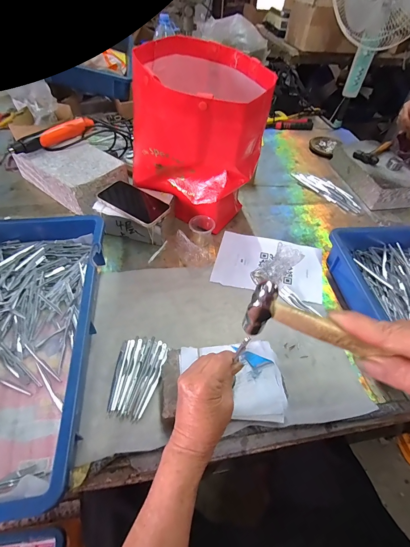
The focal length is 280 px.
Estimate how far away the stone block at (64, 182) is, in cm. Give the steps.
Opposite edges: (12, 155), (93, 212)
Real size ≈ 23.7 cm
Size in the image = √((93 − 12)² + (212 − 155)²) = 99 px
Depth = focal length × real size / size in the image = 280 × 23.7 / 99 = 67.0 cm
